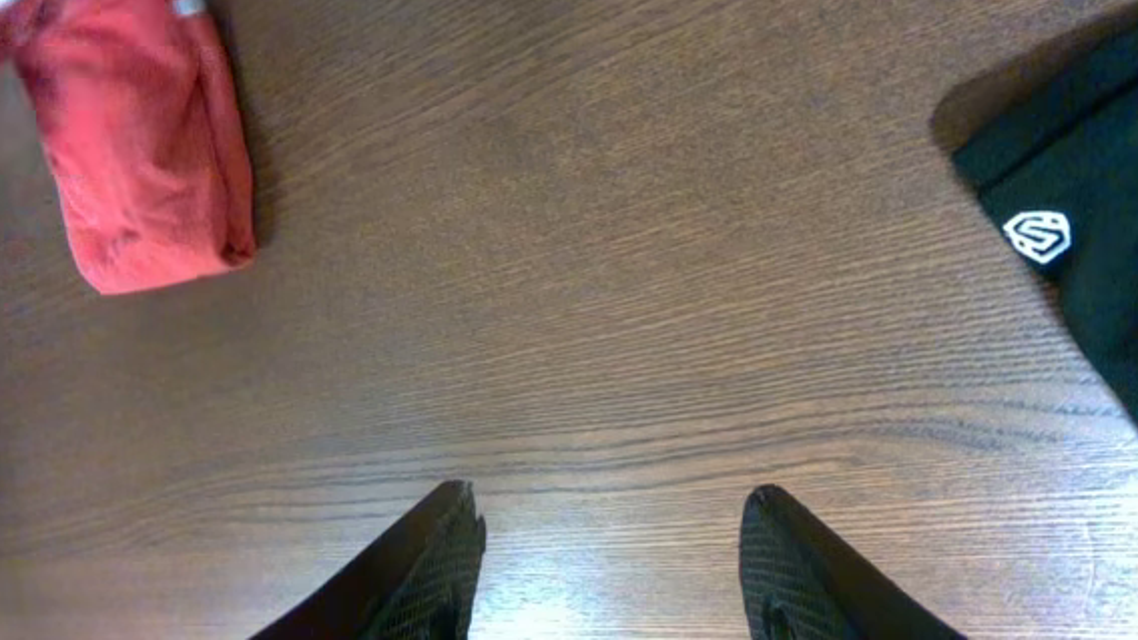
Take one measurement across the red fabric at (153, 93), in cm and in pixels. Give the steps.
Physical span: about 9.6 cm
Edge pixels: (45, 148), (225, 57)
Apparent span = sqrt((225 - 45)^2 + (148 - 57)^2) = 202 px
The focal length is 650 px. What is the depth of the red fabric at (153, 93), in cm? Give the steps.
Depth = focal length * physical span / apparent span = 650 * 9.6 / 202 = 30.9 cm
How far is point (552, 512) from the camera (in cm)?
30.0
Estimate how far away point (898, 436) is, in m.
0.23
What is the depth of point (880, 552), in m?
0.24
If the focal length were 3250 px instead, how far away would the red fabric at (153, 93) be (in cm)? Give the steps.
Depth = focal length * physical span / apparent span = 3250 * 9.6 / 202 = 154.5 cm
